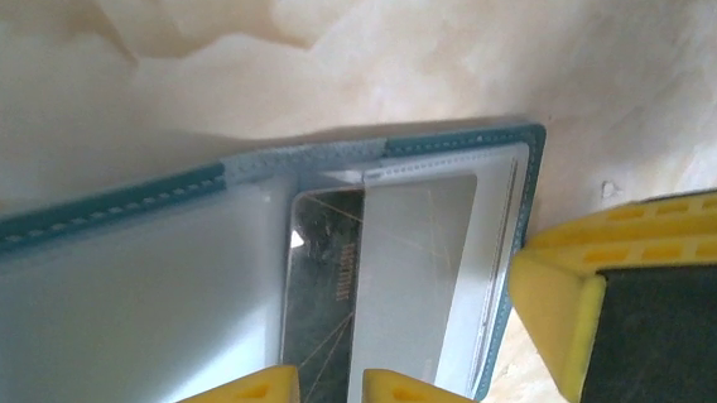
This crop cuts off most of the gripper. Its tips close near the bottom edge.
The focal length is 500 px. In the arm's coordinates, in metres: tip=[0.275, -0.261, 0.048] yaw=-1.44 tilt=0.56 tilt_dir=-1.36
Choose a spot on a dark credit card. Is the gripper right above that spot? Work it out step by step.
Dark credit card: pixel (321, 282)
Spot straight below the gripper: (276, 326)
Error right in the image ≈ 0.011 m
Error up in the image ≈ 0.009 m
Image right, in the arm's axes = (cos(yaw), sin(yaw)) = (cos(-1.44), sin(-1.44)) = (0.130, -0.991)
Image up, in the arm's axes = (-sin(yaw), cos(yaw)) = (0.991, 0.130)
Move = error right * image right + error up * image up = 0.011 * (0.130, -0.991) + 0.009 * (0.991, 0.130) = (0.010, -0.010) m
Target = tip + move = (0.275, -0.261) + (0.010, -0.010) = (0.285, -0.271) m
Length of the move = sqrt(0.010^2 + (-0.010)^2) = 0.014 m
Lined up (within 0.02 m)? 0.014 < 0.02, so yes
